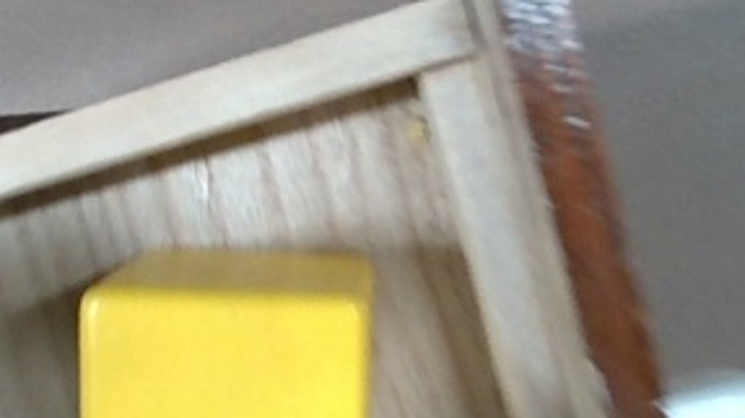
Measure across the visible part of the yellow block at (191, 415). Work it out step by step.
Physical size ≈ 4.4 cm
Edges: (79, 415), (369, 415)
Apparent size = 369 - 79 = 290 px
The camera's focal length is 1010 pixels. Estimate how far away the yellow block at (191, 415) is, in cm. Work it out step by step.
Distance from the camera = focal length · physical size / apparent size = 1010 · 4.4 / 290 = 15.3 cm
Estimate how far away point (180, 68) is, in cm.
33.1
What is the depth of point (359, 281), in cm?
16.1
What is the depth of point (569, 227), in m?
0.14
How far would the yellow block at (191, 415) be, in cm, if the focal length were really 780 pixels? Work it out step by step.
Distance from the camera = focal length · physical size / apparent size = 780 · 4.4 / 290 = 11.8 cm
